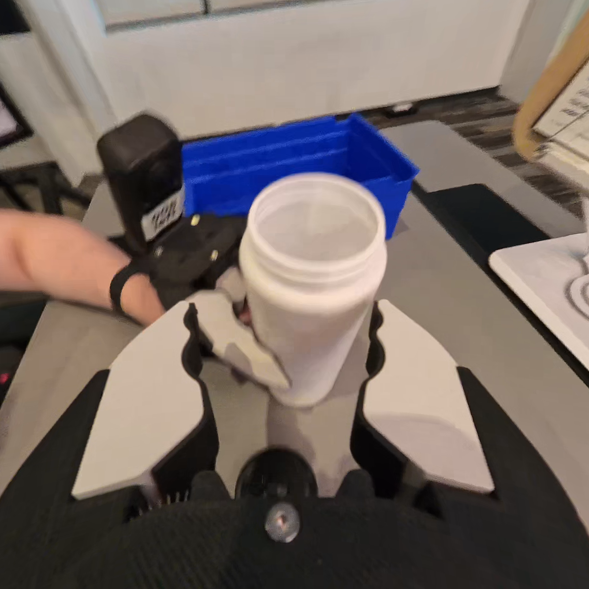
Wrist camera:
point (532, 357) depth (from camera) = 299 mm
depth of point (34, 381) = 318 mm
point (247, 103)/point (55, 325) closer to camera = point (55, 325)
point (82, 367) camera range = 327 mm
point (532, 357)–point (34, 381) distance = 533 mm
